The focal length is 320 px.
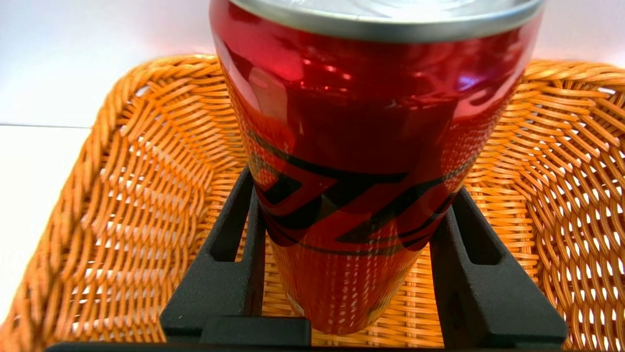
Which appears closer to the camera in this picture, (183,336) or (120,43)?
(183,336)

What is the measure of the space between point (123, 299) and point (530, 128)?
0.253m

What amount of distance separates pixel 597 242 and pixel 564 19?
0.117 metres

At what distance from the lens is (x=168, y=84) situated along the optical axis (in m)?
0.199

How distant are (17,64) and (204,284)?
25.6 centimetres

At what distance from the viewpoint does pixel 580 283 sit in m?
0.171

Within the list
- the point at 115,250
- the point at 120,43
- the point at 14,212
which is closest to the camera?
the point at 115,250

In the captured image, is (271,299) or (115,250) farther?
(271,299)

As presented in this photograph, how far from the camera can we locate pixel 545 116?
181 mm

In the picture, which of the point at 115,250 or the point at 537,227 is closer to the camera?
the point at 115,250

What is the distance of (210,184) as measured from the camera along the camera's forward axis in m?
0.242

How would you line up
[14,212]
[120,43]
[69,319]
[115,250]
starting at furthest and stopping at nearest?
[14,212]
[120,43]
[115,250]
[69,319]

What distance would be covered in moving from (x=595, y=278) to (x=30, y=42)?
36.0 centimetres

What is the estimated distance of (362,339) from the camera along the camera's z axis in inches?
7.19

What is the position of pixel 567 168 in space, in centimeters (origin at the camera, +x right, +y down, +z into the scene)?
(15.0, -0.5, 18.6)

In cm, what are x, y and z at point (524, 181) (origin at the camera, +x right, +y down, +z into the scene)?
(14.1, 0.2, 21.2)

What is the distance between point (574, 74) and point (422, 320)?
6.23 inches

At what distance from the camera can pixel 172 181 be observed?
0.699 feet

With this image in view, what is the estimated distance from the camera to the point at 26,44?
20.4cm

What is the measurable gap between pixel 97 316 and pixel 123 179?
0.073m

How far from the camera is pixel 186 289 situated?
3.06 inches

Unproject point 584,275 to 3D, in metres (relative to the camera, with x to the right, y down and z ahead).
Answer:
(0.146, 0.053, 0.170)

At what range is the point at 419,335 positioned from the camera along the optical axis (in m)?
0.181
